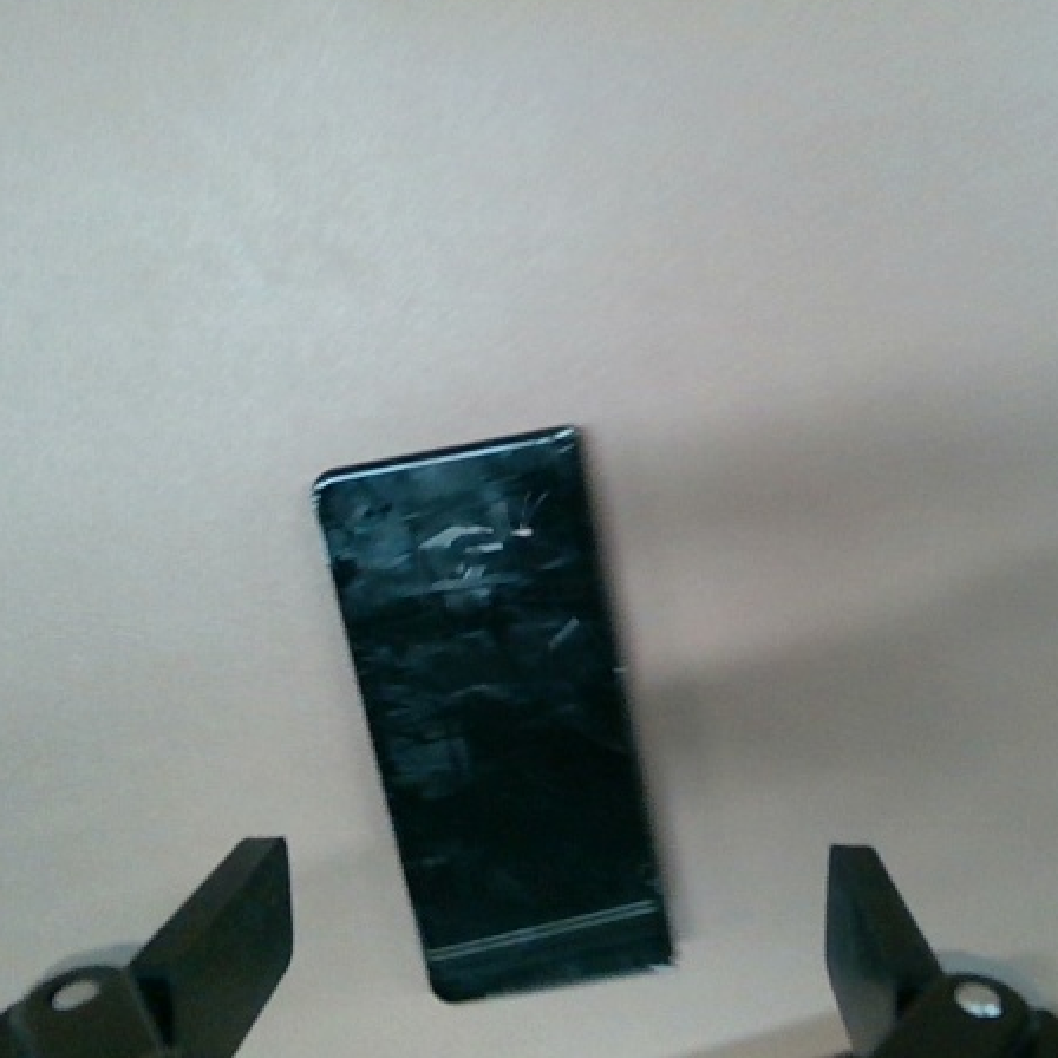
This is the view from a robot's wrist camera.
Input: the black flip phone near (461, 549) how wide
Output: about 2.7 inches
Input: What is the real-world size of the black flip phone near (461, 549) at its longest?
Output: about 6.2 inches
